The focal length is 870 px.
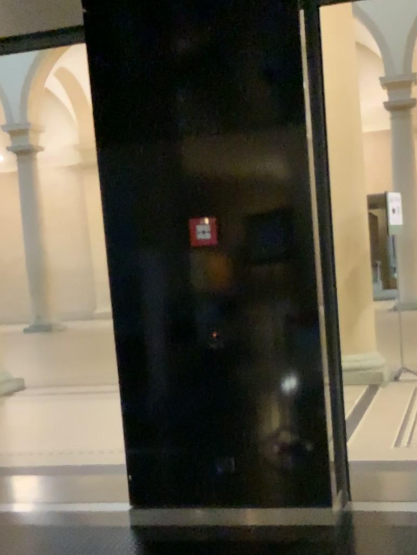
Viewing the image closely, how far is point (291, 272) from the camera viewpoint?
415 cm

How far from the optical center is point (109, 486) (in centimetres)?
487

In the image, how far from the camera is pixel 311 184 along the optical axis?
4250 mm

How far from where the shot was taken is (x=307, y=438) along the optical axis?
417 cm

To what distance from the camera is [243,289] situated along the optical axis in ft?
13.8

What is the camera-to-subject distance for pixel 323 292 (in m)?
4.12
